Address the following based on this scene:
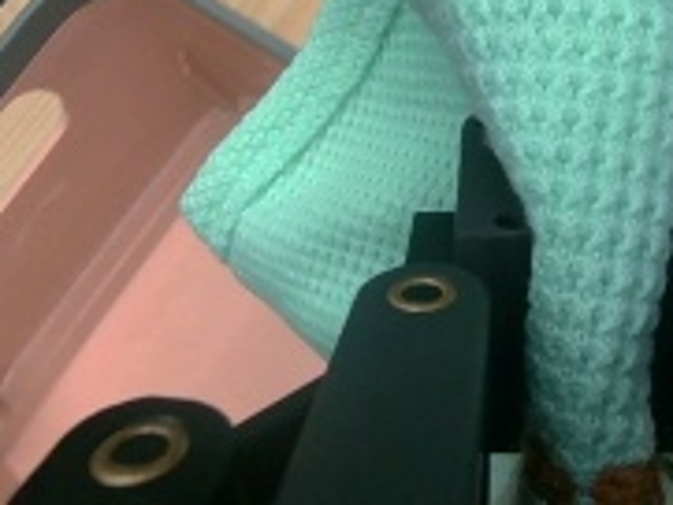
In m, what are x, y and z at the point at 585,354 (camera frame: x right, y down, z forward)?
(0.024, 0.010, 0.078)

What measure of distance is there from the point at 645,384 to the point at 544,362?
1.1 centimetres

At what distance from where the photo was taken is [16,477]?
34.2 cm

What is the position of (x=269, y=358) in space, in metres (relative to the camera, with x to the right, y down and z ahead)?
(-0.022, 0.038, 0.309)

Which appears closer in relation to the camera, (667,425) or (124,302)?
(667,425)

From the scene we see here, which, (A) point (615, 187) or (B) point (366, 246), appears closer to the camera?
(A) point (615, 187)

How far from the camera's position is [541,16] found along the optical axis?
0.078 metres

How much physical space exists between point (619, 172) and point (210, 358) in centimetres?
25.9

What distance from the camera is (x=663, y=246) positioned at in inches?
3.03

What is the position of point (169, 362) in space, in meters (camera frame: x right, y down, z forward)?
(-0.060, 0.040, 0.328)

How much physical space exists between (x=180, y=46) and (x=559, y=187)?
0.250 m

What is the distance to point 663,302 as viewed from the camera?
0.259 feet

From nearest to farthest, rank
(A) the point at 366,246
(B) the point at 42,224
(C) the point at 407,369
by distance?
1. (C) the point at 407,369
2. (A) the point at 366,246
3. (B) the point at 42,224

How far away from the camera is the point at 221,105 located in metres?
0.343

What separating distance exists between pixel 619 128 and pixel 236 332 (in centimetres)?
25.4

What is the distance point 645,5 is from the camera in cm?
7.5

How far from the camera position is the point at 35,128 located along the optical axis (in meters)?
0.367

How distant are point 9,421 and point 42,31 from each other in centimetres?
15.6

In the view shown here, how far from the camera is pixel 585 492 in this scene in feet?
0.262

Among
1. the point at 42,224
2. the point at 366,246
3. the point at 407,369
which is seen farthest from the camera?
the point at 42,224

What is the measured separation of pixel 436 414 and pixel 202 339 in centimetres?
26.9

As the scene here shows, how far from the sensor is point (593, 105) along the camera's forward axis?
3.00 inches

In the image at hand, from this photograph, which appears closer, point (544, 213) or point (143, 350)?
point (544, 213)
